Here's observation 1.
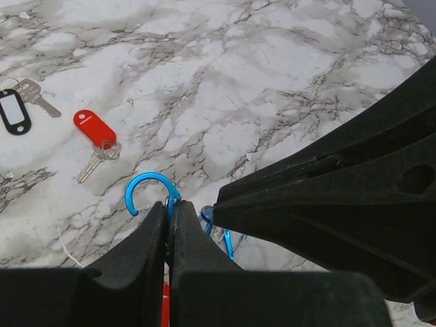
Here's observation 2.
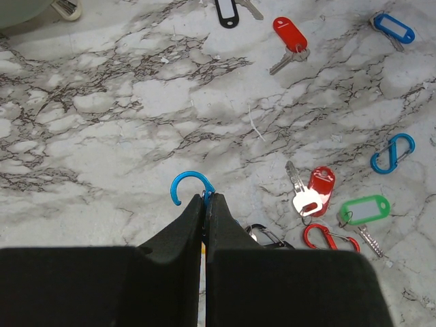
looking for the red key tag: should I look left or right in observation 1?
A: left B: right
A
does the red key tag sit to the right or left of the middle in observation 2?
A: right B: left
A
